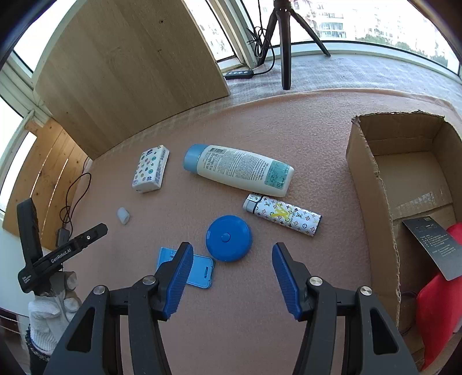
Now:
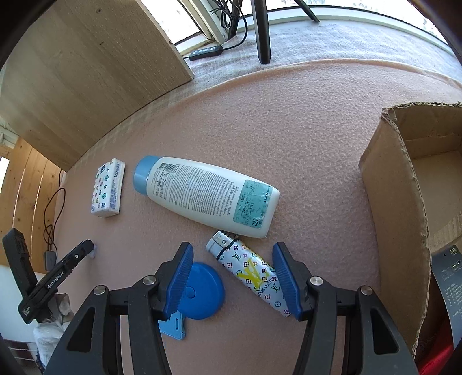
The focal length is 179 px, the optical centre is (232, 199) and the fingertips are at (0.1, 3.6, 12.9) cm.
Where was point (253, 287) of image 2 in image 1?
[284, 220]
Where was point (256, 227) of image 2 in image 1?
[279, 188]
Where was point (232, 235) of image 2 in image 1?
[261, 195]
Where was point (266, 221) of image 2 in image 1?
[285, 186]
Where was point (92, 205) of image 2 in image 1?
[134, 180]
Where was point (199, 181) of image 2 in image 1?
[241, 159]
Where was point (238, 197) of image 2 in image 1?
[268, 169]
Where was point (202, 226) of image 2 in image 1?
[238, 192]
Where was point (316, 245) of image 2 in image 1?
[318, 205]
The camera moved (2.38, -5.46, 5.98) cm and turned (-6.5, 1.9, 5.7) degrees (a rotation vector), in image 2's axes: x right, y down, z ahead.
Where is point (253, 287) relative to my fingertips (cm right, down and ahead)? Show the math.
Match in image 1: (284, 220)
Lens distortion: too large to triangulate
Depth by eye: about 11.0 cm
Right of the camera: about 1.4 cm
Down from the camera: about 6.0 cm
From the fingertips = (right, down, depth) - fingertips = (1.4, 6.0, 11.0) - (0.1, 3.6, 12.9) = (1.3, 2.4, -1.9) cm
Between the fingers? maybe
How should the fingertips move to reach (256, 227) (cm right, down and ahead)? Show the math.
Match in image 1: (279, 188)
Lens distortion: small
Without the rotation = (279, 188) rotated by (6.5, -1.9, -5.7) degrees = (271, 163)
Disparity in y = 163 - 227 = -64 px
Pixels from centre = 163 - 199 = -36 px
Depth = (focal length * move down - pixels from centre * move ahead) / disparity = (179 * (-5.46) - (-36) * 5.98) / (-64) = (-977.34 - (-215.28)) / (-64) = -762.06 / (-64) = 11.9 cm
Right of the camera = (x - centre x) * depth / focal length = (256 - 232) * 11.9 / 179 = 1.6 cm
Down from the camera = (y - centre y) * depth / focal length = (227 - 199) * 11.9 / 179 = 1.9 cm
From the fingertips = (right, down, depth) - fingertips = (1.6, 1.9, 11.9) - (0.1, 3.6, 12.9) = (1.5, -1.7, -1.0) cm
Between the fingers? no
